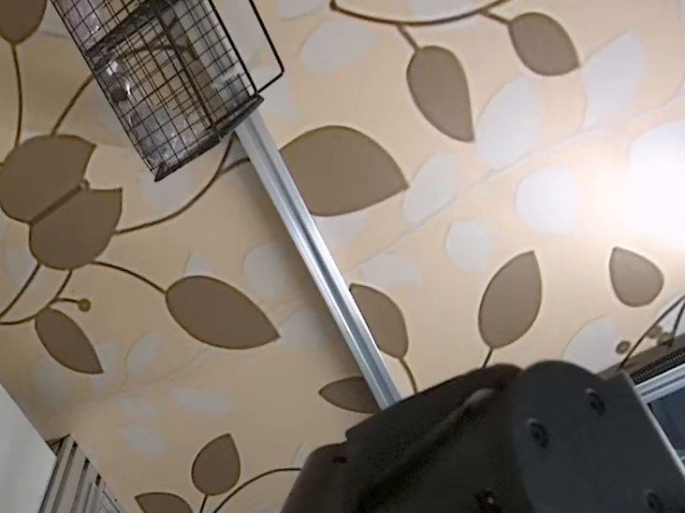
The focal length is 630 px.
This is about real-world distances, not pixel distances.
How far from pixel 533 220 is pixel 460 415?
67.2cm

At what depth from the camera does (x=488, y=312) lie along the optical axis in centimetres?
85.5

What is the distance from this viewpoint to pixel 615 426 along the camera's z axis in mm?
194

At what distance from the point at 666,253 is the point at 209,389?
1.806 feet

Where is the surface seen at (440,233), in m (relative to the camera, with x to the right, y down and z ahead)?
(0.102, -0.019, 0.813)

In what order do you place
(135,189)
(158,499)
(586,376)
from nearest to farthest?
(586,376) < (135,189) < (158,499)

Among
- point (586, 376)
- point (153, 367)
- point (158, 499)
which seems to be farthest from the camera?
point (158, 499)

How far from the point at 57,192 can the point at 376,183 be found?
37.2 centimetres

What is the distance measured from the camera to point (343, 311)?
30.88 inches

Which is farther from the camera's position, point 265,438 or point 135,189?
point 265,438

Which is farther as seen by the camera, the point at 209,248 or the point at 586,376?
the point at 209,248

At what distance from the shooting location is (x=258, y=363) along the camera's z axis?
2.681ft

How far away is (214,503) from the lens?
868 mm

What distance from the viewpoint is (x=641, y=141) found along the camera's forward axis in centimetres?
83.0

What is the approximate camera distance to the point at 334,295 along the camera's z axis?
0.778 metres

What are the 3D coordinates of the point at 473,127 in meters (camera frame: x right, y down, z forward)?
(0.126, -0.123, 0.787)

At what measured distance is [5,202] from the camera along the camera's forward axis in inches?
27.55

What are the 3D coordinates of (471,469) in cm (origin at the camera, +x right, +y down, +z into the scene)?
(3.2, 5.2, 17.2)

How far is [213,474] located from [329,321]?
266mm

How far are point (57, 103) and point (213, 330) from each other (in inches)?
12.48

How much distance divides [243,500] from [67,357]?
32.4 cm

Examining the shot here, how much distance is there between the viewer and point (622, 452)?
190 millimetres

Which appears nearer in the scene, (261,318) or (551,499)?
(551,499)
